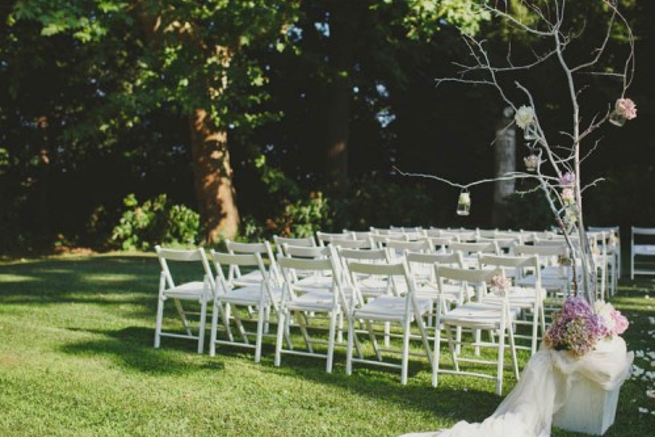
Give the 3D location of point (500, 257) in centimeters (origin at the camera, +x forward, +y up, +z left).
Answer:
(629, -33, -146)

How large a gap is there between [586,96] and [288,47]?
776 cm

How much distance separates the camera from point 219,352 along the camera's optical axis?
6643 millimetres

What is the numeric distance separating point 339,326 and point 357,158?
46.3ft

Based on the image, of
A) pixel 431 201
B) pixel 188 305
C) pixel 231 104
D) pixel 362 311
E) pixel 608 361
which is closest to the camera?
pixel 608 361

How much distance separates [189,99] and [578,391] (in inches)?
401

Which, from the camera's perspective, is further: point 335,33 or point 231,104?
point 335,33

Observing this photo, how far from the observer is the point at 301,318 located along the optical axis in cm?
655

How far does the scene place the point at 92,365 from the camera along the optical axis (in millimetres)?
5787

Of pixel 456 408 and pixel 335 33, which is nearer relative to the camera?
pixel 456 408

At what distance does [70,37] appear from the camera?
55.5ft

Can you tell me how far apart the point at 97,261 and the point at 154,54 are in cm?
388

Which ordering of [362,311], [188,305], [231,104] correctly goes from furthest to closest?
[231,104]
[188,305]
[362,311]

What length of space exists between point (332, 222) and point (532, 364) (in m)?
12.0

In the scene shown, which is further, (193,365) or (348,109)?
(348,109)

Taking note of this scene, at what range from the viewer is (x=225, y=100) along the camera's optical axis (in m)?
13.6

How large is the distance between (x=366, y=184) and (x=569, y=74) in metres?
12.4

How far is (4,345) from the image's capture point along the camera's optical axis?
632 centimetres

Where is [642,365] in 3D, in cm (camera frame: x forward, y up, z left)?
(613, -121, -259)

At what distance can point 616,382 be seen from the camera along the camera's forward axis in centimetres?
447

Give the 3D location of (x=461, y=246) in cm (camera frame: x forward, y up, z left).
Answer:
(780, -29, -140)

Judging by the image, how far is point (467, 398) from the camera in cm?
522

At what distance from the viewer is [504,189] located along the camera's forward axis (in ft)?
60.3
